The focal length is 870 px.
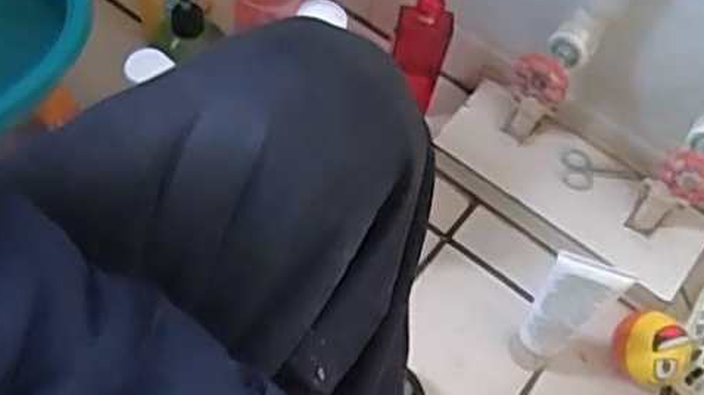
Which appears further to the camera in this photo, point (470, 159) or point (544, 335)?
point (470, 159)

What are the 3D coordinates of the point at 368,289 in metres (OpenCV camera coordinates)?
(0.007, 0.040, 0.385)

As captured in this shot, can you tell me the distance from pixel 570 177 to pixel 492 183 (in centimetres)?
7.7

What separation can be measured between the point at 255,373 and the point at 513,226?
0.542 meters

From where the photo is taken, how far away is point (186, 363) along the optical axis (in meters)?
0.328

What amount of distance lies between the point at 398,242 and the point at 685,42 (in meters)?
0.487

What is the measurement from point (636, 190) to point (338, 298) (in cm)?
55.0

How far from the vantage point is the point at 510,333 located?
2.661 feet

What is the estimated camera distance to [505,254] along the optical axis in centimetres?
84.1

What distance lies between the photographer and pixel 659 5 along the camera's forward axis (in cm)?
75.4

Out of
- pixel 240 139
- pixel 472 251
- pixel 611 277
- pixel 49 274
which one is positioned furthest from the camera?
pixel 472 251

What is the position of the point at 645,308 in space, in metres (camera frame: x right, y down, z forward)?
(0.268, 0.101, 0.812)

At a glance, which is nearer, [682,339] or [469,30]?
[682,339]

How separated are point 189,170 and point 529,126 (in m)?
0.574

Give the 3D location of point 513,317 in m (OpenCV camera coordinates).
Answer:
(0.149, 0.111, 0.817)

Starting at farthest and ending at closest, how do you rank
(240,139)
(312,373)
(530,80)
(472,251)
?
(472,251), (530,80), (312,373), (240,139)

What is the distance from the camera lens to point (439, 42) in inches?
32.31

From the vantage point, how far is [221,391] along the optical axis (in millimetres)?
332

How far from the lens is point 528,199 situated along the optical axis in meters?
0.853

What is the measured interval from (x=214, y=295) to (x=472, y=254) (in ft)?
1.742

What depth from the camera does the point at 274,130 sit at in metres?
0.342

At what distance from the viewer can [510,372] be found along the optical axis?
79.1 cm

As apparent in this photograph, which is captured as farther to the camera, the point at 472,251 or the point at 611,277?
the point at 472,251
